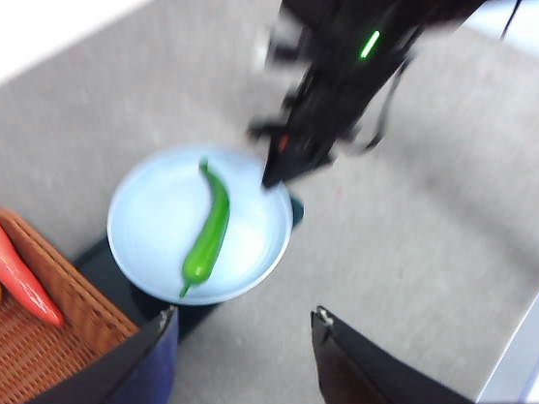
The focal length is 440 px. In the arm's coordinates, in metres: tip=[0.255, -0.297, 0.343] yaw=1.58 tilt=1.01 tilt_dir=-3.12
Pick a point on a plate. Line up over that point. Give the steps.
Plate: at (152, 261)
Where the gripper would land: below the picture
Error right in the picture ~ -0.110 m
Error up in the picture ~ 0.211 m
Picture right, in the arm's axes = (cos(yaw), sin(yaw)) = (cos(1.58), sin(1.58)) = (-0.009, 1.000)
Picture up, in the arm's axes = (-sin(yaw), cos(yaw)) = (-1.000, -0.009)
Move = error right * picture right + error up * picture up = -0.110 * (-0.009, 1.000) + 0.211 * (-1.000, -0.009) = (-0.210, -0.112) m
Target = tip + move = (0.255, -0.297) + (-0.210, -0.112) = (0.045, -0.409) m
Distance to move = sqrt((-0.210)**2 + (-0.112)**2) = 0.238 m
Lined up already (within 0.02 m)? 0.238 >= 0.02, so no
